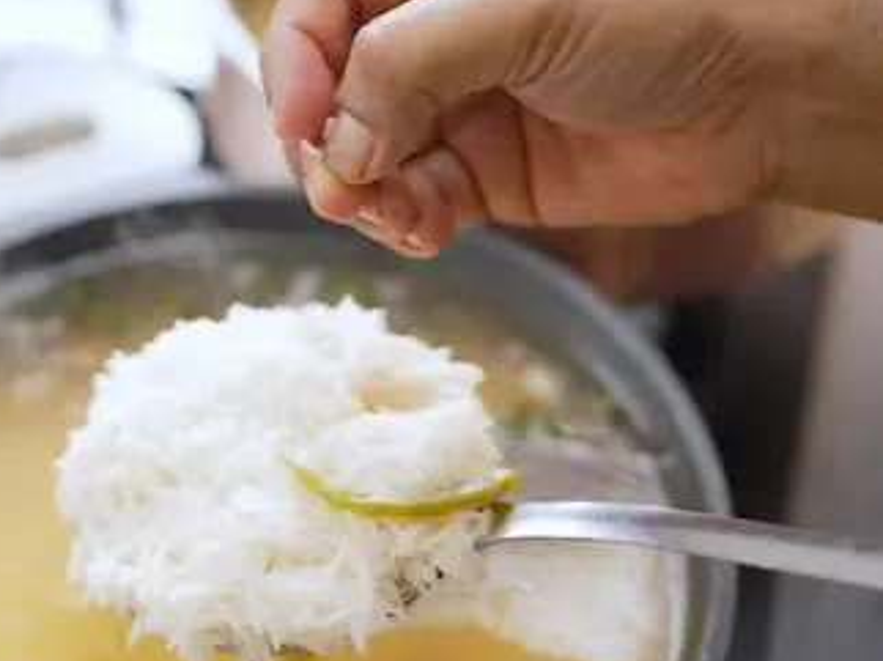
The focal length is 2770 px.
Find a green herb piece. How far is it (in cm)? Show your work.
Location: (418, 506)
Edges: (305, 489), (516, 484)
Apparent span = sqrt((516 - 305)^2 + (489 - 484)^2) = 211 px
Actual span ≈ 4.6 cm
Depth = focal length * actual span / apparent span = 2770 * 4.6 / 211 = 60.4 cm
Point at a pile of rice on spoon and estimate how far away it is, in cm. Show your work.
Location: (278, 481)
Edges: (69, 519), (492, 437)
Apparent span = sqrt((492 - 69)^2 + (519 - 437)^2) = 431 px
Actual span ≈ 9.6 cm
Depth = focal length * actual span / apparent span = 2770 * 9.6 / 431 = 61.7 cm
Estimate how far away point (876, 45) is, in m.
0.628
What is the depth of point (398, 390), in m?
0.639
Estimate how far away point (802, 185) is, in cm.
69.4
